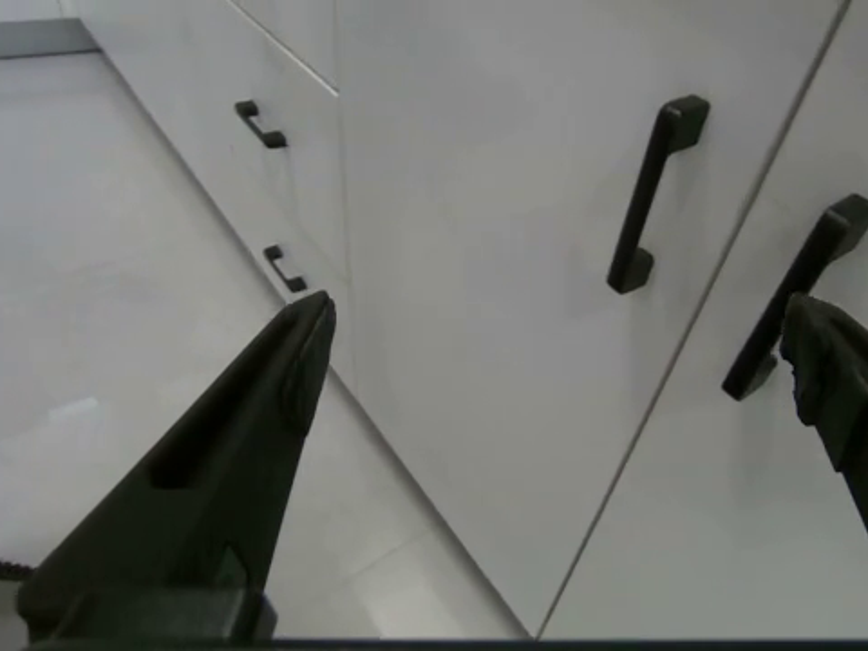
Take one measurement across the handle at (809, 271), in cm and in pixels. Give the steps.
True size ≈ 9.3 cm
Opposite edges: (729, 392), (860, 197)
Apparent size = √((860 − 729)² + (392 − 197)²) = 235 px
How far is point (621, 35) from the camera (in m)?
0.264
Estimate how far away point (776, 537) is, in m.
0.289
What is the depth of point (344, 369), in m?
0.813
